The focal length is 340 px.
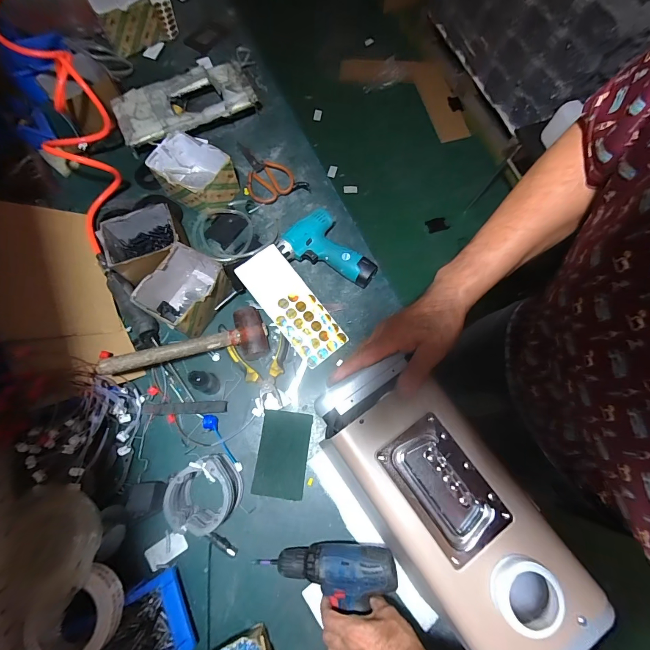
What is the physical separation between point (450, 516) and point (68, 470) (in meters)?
0.569

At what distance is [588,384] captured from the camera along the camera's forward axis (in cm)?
26.8

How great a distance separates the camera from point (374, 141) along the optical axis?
174.9cm

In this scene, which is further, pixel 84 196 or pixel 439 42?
pixel 439 42

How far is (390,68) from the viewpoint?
5.972 feet

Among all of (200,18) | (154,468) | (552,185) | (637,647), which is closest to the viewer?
(552,185)

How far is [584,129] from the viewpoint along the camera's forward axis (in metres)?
0.316

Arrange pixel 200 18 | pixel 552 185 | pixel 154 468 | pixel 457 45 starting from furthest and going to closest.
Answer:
pixel 457 45 > pixel 200 18 > pixel 154 468 > pixel 552 185

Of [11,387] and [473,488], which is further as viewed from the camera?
[11,387]

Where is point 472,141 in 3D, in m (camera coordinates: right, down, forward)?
(0.780, -0.970, 1.780)

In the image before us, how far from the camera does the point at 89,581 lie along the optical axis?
0.456 meters

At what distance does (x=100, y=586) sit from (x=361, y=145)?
1872 mm

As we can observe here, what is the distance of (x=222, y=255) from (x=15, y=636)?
65.6 cm

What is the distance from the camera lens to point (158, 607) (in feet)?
1.729

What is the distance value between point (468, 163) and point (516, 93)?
324 mm

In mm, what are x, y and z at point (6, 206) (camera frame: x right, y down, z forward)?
(-599, -223, 634)

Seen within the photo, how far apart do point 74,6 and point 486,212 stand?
1.607 meters

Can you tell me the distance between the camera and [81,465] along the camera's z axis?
549mm

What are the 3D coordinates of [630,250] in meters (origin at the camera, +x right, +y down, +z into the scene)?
(0.207, -0.051, 0.228)

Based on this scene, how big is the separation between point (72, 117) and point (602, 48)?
5.570 ft

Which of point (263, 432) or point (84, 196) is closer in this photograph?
point (263, 432)

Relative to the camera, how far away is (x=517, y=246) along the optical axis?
0.355m

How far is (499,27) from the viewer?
4.763ft
